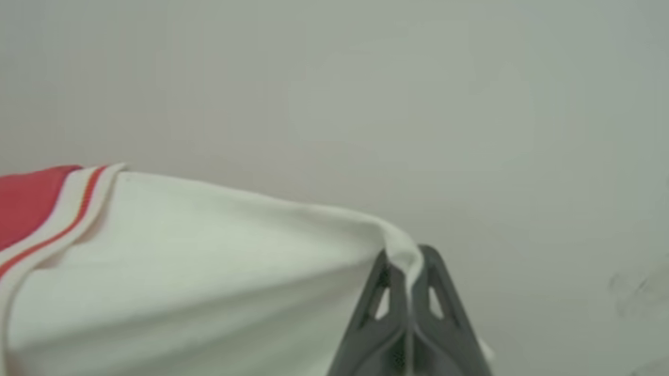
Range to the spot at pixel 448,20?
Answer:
Roughly 0.249 m.
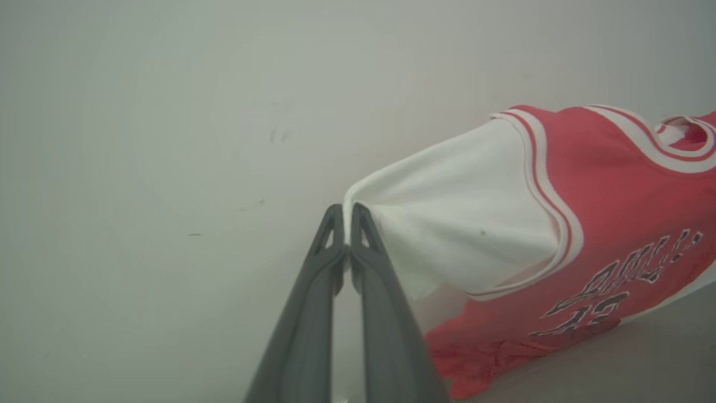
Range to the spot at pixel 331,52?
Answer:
Roughly 0.265 m.
